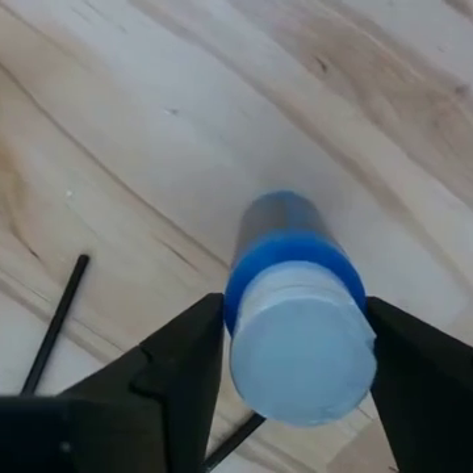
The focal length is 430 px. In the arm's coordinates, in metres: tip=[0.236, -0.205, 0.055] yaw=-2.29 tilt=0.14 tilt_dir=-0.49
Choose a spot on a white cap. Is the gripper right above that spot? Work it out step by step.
White cap: pixel (302, 339)
Going straight down, the gripper lands at: (293, 311)
Error right in the picture ≈ 0.000 m
Error up in the picture ≈ 0.006 m (measured parallel to the ground, though from here the point appears below the landing spot)
Picture right, in the arm's axes = (cos(yaw), sin(yaw)) = (cos(-2.29), sin(-2.29)) = (-0.659, -0.752)
Picture up, in the arm's axes = (-sin(yaw), cos(yaw)) = (0.752, -0.659)
Move = error right × picture right + error up × picture up = 0.000 × (-0.659, -0.752) + 0.006 × (0.752, -0.659) = (0.005, -0.004) m
New position = tip + move = (0.236, -0.205) + (0.005, -0.004) = (0.241, -0.209) m
Length of the move = √(0.005² + (-0.004)²) = 0.006 m
Lined up (within 0.02 m)? 0.006 < 0.02, so yes
